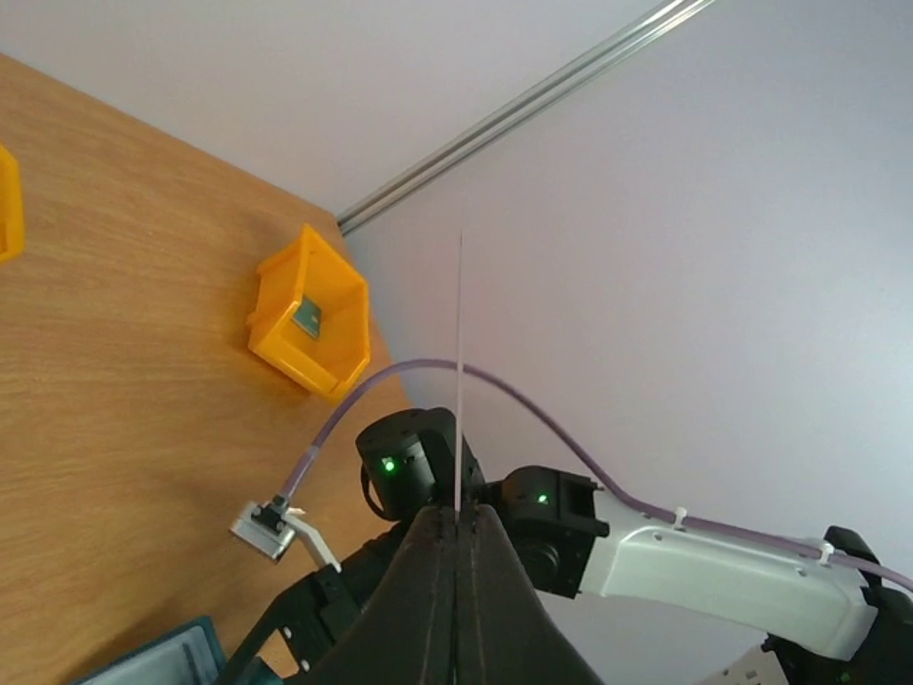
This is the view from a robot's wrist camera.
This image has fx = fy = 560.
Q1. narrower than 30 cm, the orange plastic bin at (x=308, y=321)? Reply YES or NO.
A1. YES.

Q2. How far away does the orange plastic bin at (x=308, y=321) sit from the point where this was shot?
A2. 69.8 cm.

